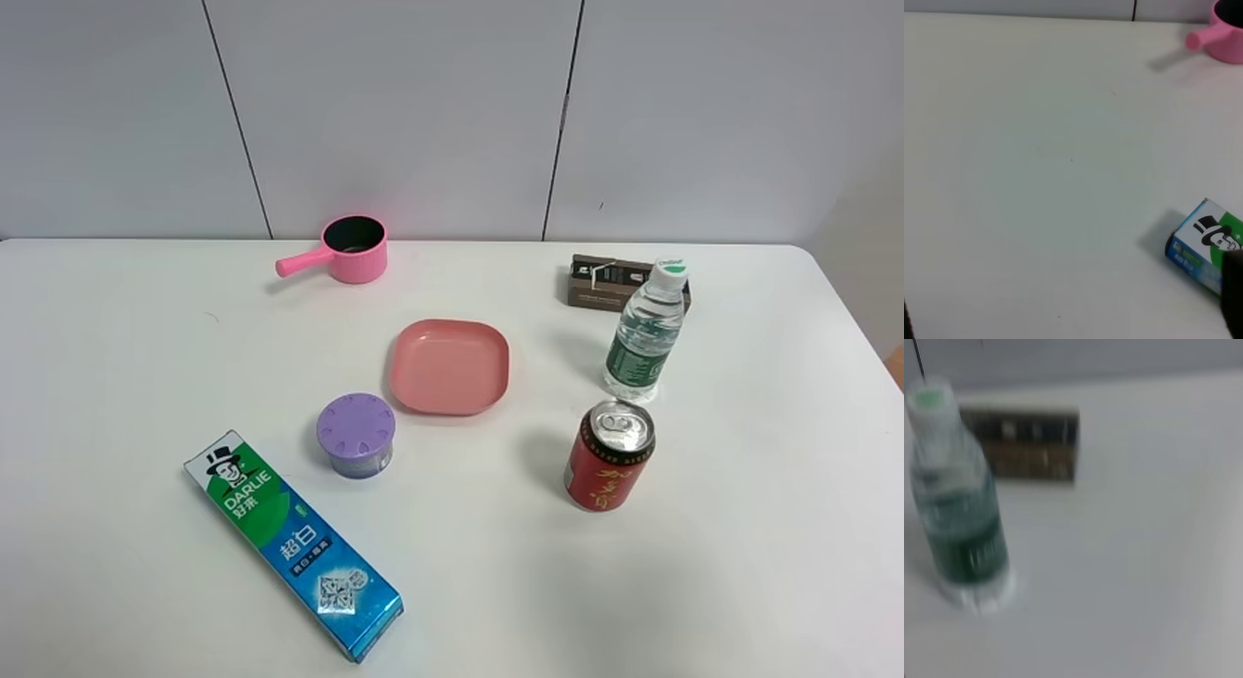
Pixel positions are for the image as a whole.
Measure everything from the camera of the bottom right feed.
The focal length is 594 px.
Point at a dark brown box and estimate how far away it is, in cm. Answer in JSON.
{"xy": [1023, 443], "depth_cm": 56.4}
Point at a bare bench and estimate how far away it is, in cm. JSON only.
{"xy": [1163, 564], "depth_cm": 49.3}
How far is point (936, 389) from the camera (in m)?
0.39
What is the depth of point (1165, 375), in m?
0.69
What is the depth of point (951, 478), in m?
0.42
